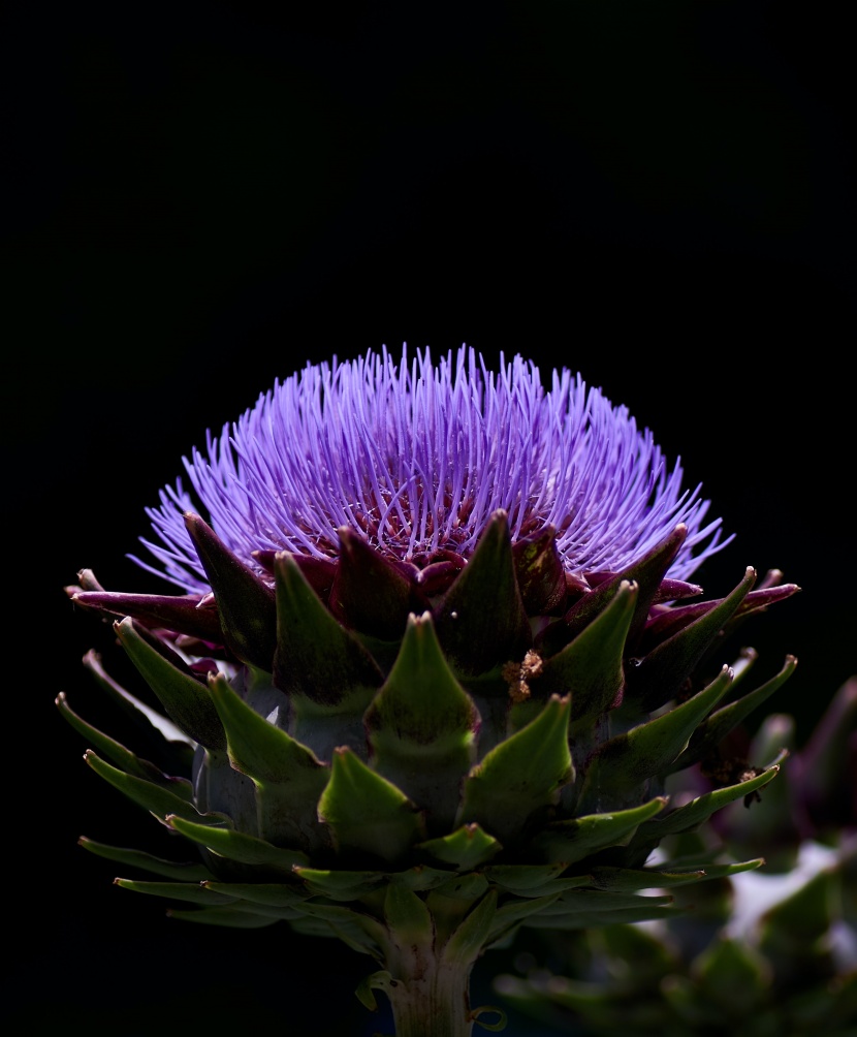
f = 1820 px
**Question:** how long the purple floret in real life
**Answer:** 3.8 inches

**Question:** Estimate the true distance between the artichoke bud at (425, 667) and the purple floret at (431, 471).
**Answer:** 1.7 inches

**Question:** Estimate the artichoke bud at (425, 667)'s real width, not how big it looks in the image.
**Answer:** 4.7 inches

